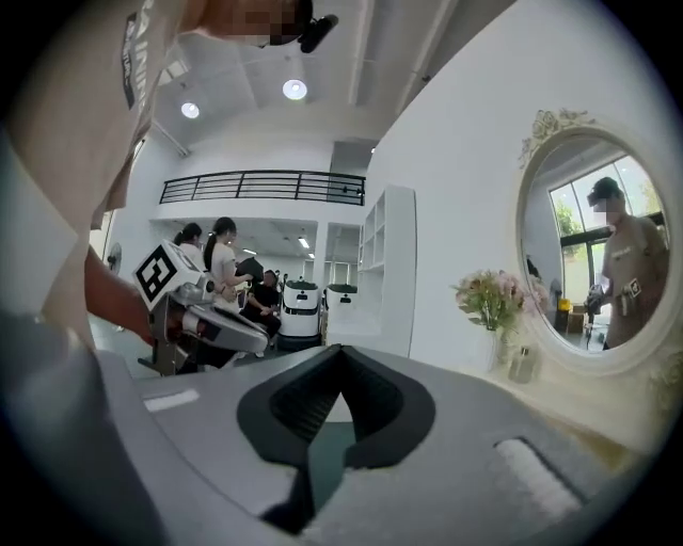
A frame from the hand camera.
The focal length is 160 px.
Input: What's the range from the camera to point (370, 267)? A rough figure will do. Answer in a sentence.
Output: Looking through the camera, point (370, 267) is about 1.5 meters away.
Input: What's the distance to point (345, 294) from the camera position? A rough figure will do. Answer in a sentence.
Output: Point (345, 294) is at a depth of 2.3 meters.
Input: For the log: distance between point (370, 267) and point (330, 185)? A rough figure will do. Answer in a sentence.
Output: Point (370, 267) and point (330, 185) sit about 2.7 meters from each other.
